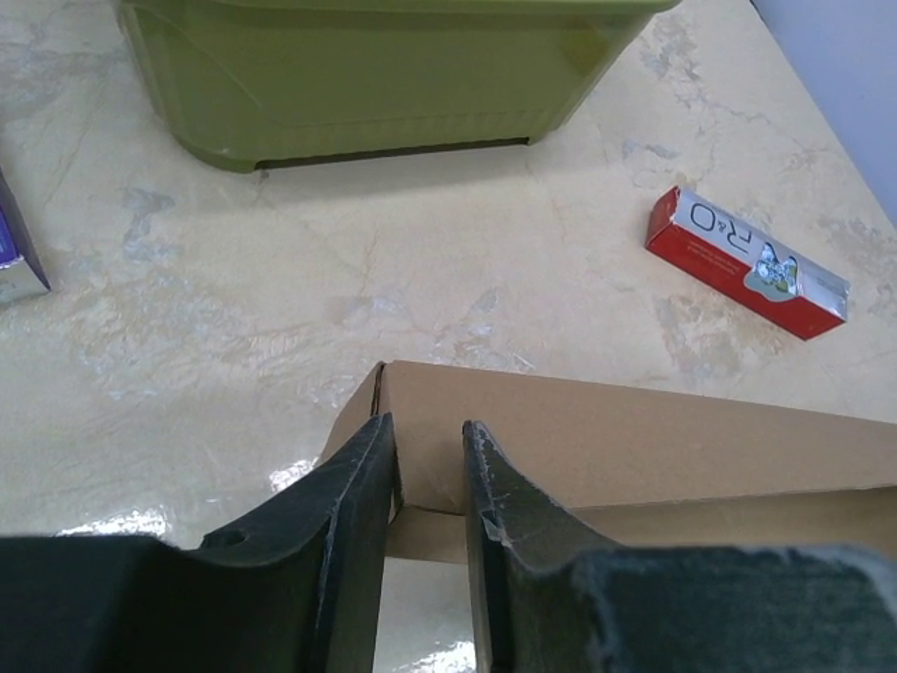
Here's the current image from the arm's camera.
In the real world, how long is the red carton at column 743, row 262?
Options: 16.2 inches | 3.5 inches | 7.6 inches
7.6 inches
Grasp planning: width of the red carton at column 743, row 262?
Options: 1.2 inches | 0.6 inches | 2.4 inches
2.4 inches
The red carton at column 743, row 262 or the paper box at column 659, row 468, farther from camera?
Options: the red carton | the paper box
the red carton
